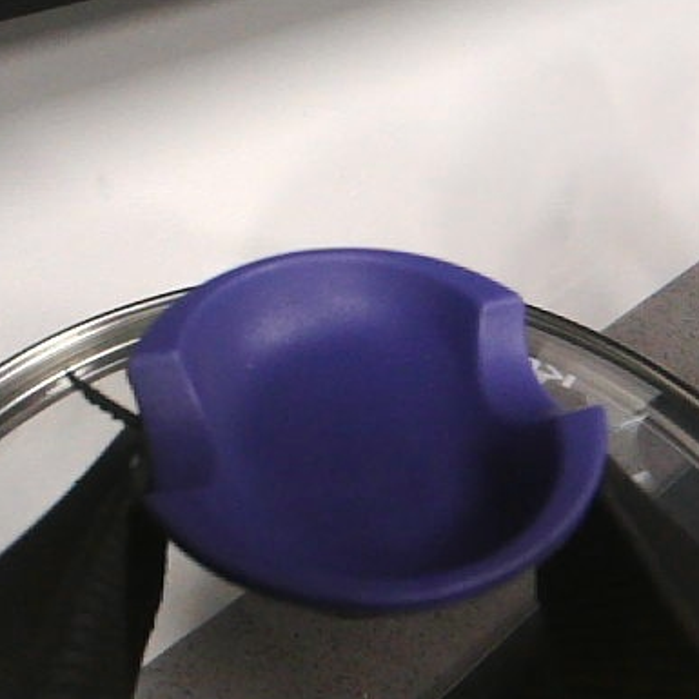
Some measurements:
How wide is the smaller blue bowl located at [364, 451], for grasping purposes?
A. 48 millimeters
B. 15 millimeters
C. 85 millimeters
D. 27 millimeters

A

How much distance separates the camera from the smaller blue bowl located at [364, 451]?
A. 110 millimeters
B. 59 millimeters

A

